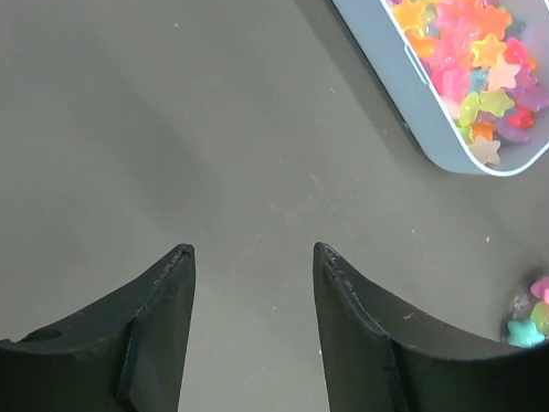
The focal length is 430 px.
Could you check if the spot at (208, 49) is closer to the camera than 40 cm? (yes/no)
yes
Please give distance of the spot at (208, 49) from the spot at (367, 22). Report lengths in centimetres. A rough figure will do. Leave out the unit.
9
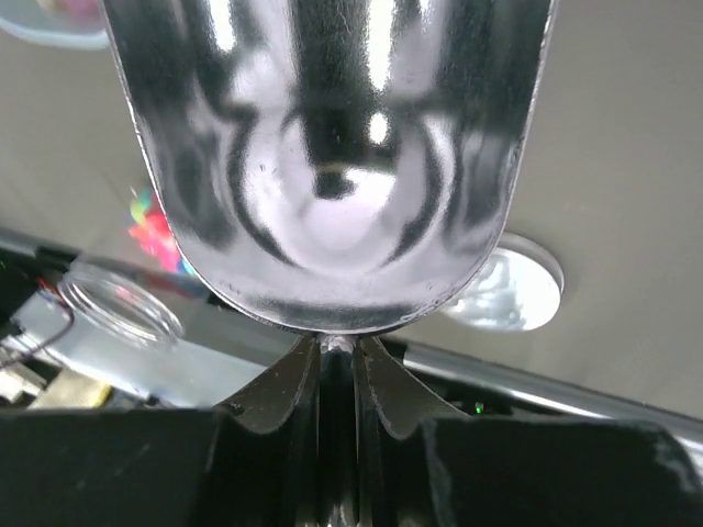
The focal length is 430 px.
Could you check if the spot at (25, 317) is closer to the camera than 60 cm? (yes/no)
no
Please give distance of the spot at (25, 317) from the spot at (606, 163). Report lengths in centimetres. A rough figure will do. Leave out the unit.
96
